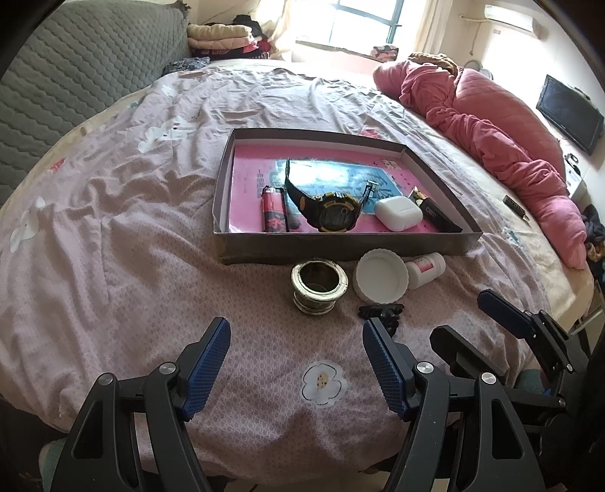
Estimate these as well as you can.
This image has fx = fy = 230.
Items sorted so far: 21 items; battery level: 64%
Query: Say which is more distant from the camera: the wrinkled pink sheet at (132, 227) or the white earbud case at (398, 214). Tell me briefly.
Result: The white earbud case is further.
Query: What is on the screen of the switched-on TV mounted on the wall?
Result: Nothing; the screen is dark.
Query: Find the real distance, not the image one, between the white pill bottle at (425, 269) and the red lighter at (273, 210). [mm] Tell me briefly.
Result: roughly 156 millimetres
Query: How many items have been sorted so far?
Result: 21 items
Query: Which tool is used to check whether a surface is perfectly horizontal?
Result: A spirit level
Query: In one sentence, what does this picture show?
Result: A robot's black grippers face a bed where a shallow open box holds a watch and other small items, with a few more objects lying in front of it.
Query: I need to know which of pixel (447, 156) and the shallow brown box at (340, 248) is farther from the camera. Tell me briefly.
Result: Pixel (447, 156) is further.
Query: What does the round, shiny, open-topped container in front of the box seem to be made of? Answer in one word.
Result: Metal
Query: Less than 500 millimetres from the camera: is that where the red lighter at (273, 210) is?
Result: Yep
